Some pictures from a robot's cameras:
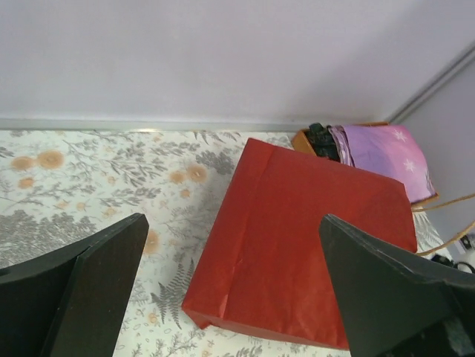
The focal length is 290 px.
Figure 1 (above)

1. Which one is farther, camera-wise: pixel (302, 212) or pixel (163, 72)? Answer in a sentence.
Pixel (163, 72) is further.
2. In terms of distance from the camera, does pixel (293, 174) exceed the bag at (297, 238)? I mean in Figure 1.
yep
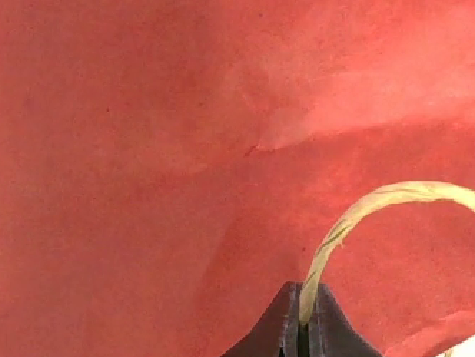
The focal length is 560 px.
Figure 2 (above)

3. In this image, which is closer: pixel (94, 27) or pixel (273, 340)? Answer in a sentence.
Pixel (273, 340) is the nearer one.
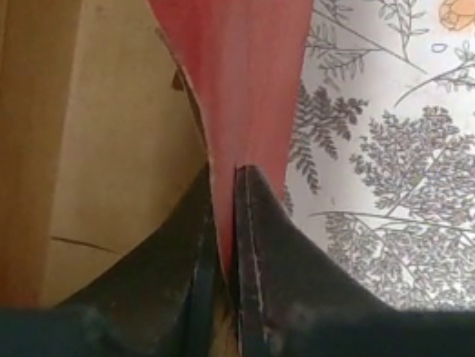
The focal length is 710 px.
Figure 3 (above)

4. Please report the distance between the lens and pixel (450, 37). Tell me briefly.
Maybe 33.1 centimetres.
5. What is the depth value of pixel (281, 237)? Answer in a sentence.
It's 10.3 centimetres away.
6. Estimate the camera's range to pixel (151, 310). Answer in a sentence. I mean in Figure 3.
The depth is 7.8 centimetres.
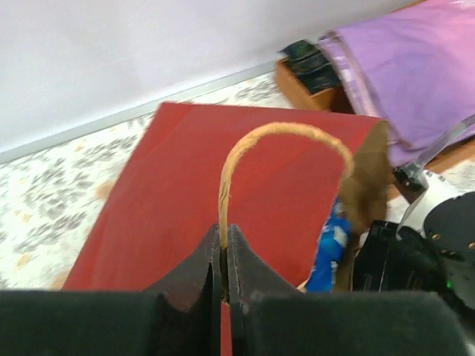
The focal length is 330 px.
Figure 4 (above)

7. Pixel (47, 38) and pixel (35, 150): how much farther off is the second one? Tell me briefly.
Close to 10.2 centimetres.
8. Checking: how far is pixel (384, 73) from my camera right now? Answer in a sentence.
Pixel (384, 73) sits about 44.0 centimetres away.
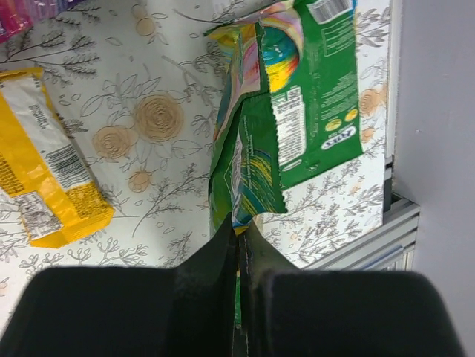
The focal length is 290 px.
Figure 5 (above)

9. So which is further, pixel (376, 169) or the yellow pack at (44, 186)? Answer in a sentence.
Pixel (376, 169) is farther.
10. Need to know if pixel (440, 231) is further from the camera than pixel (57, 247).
yep
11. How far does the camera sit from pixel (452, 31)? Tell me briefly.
Depth: 29.5 centimetres.
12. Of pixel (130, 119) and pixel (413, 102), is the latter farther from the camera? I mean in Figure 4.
nope
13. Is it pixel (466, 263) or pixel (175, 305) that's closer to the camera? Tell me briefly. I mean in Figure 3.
Closer: pixel (175, 305)
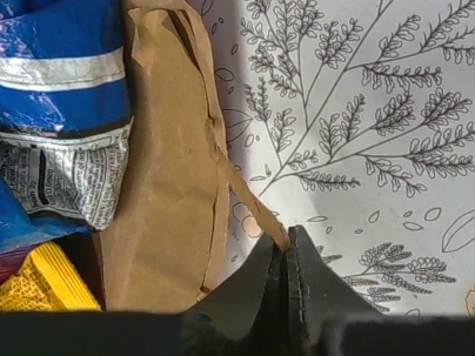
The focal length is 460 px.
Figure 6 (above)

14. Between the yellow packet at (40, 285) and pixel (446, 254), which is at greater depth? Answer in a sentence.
The yellow packet at (40, 285) is the farther one.
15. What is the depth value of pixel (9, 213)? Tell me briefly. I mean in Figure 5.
Maybe 21.6 centimetres.
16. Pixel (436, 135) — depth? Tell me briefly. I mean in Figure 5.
Roughly 35.9 centimetres.
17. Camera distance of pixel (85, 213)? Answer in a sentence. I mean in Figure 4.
It's about 46.1 centimetres away.
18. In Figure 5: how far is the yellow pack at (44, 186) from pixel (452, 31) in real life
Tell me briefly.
39.8 centimetres
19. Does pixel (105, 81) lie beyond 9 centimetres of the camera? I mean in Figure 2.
yep
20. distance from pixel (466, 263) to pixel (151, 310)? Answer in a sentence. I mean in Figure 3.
I get 29.2 centimetres.
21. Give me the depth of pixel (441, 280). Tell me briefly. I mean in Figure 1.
6.7 centimetres or so.
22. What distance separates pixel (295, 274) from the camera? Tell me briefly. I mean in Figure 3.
9.1 centimetres from the camera.
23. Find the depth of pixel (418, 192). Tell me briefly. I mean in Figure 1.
About 69.5 centimetres from the camera.
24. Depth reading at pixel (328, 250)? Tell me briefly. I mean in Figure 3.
About 36.8 centimetres from the camera.
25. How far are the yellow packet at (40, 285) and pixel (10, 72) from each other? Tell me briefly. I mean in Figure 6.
Roughly 9.6 centimetres in a straight line.
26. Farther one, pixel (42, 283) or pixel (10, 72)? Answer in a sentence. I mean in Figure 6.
Pixel (42, 283) is more distant.
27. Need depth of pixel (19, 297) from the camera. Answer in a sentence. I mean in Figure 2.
That's 22.4 centimetres.
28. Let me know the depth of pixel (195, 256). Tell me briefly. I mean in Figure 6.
Approximately 20.1 centimetres.
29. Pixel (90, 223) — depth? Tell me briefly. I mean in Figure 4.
45.2 centimetres from the camera.
